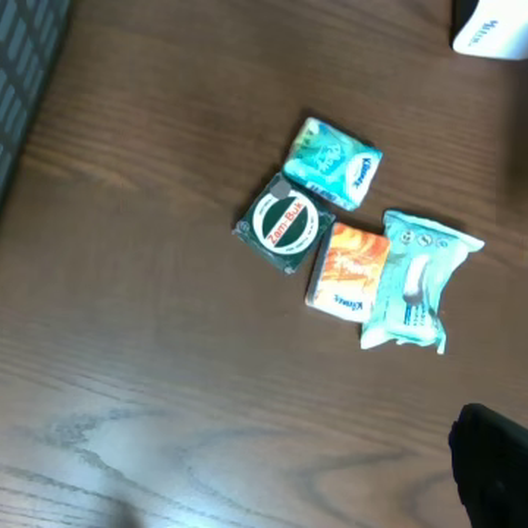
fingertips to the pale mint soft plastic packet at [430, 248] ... 0.358 meters.
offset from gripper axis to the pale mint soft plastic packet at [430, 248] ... Right: 0.180 meters, down: 0.093 meters.
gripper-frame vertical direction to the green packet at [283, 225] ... Down.
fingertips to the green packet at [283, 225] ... 0.319 meters.
